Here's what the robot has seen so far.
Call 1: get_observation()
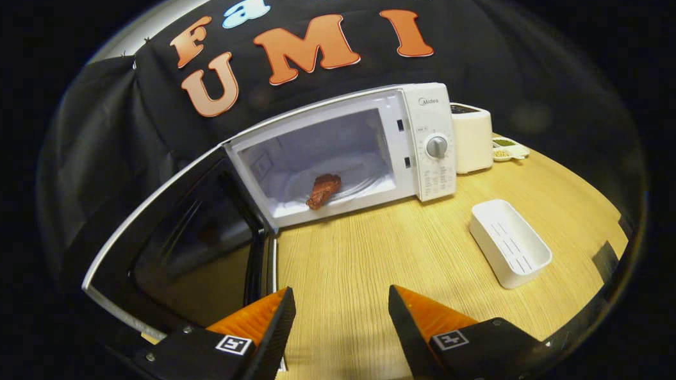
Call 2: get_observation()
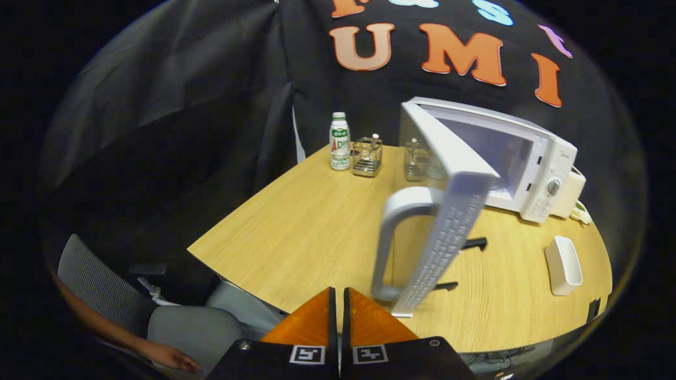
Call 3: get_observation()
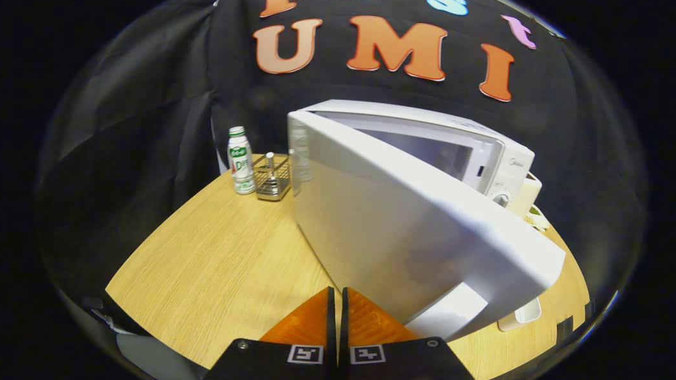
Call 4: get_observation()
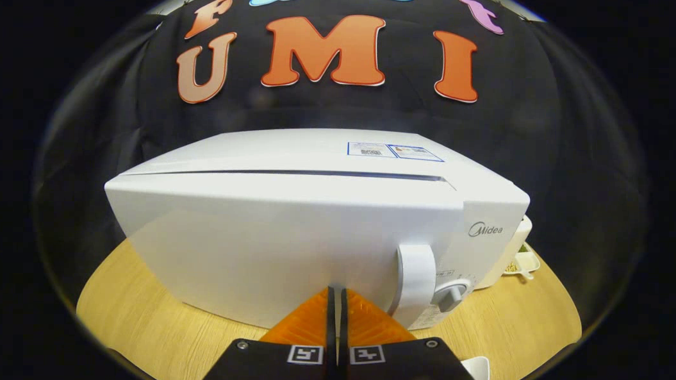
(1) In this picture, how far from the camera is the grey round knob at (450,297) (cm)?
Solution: about 13.3cm
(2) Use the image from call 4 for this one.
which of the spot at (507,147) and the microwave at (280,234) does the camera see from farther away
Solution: the spot at (507,147)
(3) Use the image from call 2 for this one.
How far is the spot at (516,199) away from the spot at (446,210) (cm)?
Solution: about 43.7cm
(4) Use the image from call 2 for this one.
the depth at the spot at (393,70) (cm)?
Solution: about 70.4cm
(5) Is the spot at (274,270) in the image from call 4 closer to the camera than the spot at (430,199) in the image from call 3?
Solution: no
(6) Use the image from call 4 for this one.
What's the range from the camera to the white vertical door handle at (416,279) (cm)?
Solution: about 10.2cm
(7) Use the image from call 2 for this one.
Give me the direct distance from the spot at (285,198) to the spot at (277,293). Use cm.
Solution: about 29.5cm
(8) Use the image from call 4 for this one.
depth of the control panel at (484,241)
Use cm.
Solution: about 12.2cm
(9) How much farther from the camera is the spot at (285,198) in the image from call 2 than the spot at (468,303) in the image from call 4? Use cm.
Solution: 28.6cm
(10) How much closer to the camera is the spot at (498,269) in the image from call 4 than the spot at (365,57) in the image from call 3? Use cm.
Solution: 34.0cm
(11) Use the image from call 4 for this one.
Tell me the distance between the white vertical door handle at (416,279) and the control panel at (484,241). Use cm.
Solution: about 6.7cm
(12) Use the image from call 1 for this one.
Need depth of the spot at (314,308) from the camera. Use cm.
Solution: about 25.3cm
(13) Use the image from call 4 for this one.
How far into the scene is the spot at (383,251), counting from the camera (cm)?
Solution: about 11.8cm
